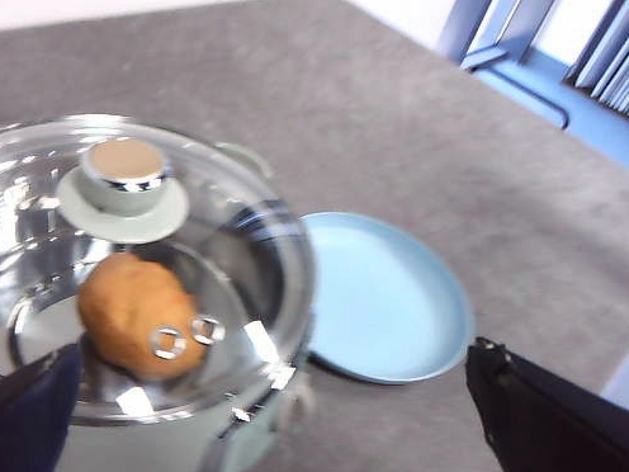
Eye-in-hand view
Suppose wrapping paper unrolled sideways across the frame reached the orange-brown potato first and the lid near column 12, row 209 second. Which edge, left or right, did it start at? Right.
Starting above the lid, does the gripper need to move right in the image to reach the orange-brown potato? Yes.
